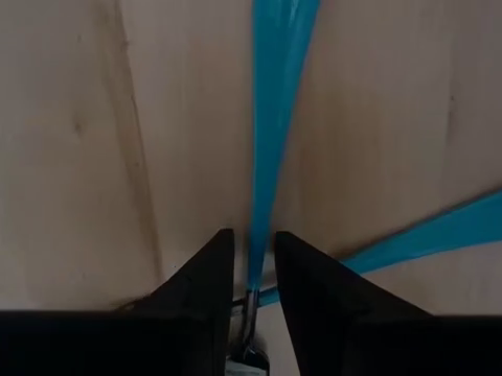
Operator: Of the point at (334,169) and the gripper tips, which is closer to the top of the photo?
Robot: the point at (334,169)
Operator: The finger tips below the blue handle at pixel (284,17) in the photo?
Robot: yes
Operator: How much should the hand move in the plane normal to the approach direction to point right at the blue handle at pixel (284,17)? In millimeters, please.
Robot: 5 to the right and 69 up
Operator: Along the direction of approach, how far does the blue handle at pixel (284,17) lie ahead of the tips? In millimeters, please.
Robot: 7
